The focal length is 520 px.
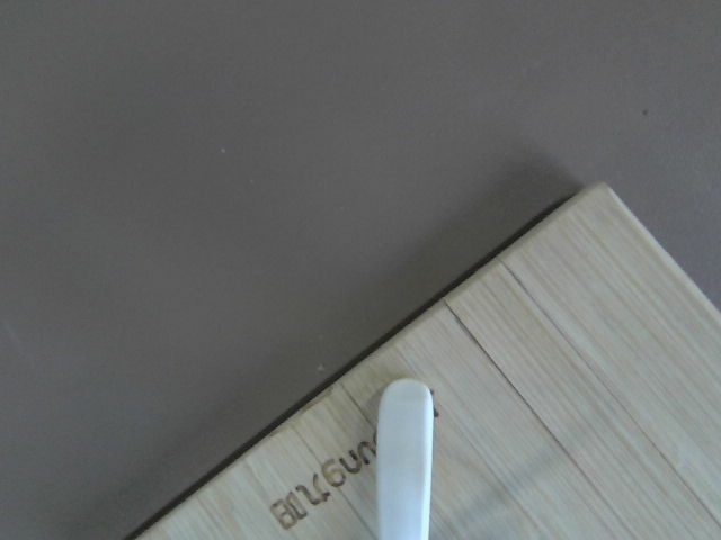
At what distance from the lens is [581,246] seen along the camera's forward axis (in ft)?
0.54

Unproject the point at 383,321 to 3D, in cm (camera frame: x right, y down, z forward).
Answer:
(0.8, 1.9, 19.1)

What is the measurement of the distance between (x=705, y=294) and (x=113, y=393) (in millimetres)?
221

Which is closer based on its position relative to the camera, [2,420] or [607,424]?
[607,424]

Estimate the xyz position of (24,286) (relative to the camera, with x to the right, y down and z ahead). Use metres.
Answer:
(-0.141, 0.008, 0.218)

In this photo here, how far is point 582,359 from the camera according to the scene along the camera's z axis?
0.16 metres

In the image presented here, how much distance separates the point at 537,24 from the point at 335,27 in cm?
7.4

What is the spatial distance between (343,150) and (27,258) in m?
0.14

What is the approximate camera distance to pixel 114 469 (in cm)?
20.9

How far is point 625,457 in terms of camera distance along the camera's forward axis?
0.16 m

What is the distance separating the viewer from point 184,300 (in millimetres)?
205

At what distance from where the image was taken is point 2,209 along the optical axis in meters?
0.22

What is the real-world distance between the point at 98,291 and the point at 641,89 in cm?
21.8

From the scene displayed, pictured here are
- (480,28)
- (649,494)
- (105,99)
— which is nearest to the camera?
(649,494)

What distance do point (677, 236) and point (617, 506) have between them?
0.294 ft

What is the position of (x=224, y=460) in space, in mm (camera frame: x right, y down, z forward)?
(-53, 74, 200)

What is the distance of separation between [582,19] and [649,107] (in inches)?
1.52

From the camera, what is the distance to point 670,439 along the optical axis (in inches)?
6.21

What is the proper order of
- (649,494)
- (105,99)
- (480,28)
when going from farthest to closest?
(105,99) → (480,28) → (649,494)

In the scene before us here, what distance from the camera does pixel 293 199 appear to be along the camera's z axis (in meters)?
0.20

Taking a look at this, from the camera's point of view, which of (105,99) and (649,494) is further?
(105,99)

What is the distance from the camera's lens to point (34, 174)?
218mm
